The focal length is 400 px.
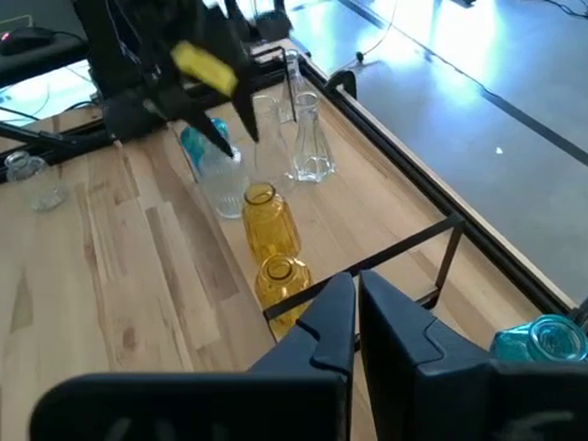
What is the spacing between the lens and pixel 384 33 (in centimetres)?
277.8

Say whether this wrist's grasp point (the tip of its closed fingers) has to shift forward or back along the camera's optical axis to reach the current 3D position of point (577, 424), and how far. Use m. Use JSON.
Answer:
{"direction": "back", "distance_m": 0.074}

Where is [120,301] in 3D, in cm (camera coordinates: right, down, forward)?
(-24.1, 11.4, 56.6)

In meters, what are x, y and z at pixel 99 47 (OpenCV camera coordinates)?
(-0.302, -0.271, 0.633)

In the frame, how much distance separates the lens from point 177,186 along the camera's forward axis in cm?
70.5

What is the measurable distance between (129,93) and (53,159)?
0.206m

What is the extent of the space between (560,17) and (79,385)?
347.5 cm

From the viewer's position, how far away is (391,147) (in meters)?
0.685

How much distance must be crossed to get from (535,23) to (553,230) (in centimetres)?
185.6

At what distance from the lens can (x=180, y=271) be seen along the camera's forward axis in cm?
58.7

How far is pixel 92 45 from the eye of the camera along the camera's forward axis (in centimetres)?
62.9

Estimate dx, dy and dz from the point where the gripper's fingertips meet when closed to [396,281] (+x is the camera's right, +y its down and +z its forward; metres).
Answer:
(0.108, 0.055, 0.369)

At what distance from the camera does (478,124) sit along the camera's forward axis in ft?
6.600

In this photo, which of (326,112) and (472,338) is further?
(326,112)

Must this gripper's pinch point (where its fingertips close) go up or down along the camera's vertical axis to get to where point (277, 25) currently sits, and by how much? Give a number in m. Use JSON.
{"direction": "up", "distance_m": 0.188}

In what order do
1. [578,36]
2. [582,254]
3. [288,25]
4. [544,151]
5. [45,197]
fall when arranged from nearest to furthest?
[288,25] < [45,197] < [582,254] < [544,151] < [578,36]

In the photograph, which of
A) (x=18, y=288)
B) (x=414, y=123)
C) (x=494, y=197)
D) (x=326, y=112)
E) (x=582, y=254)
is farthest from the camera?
(x=414, y=123)

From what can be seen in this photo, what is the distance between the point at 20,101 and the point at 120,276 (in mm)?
2242

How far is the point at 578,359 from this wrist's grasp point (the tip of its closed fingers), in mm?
322

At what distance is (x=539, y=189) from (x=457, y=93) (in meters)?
0.804

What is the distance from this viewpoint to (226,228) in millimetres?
572

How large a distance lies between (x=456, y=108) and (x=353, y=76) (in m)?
1.549

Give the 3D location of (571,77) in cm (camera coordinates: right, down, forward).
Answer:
(159.1, -81.9, 217.1)

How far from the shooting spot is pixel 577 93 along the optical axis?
2.076 meters

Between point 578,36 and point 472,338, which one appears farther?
point 578,36

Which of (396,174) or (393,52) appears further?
(393,52)

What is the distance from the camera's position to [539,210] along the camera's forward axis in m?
1.612
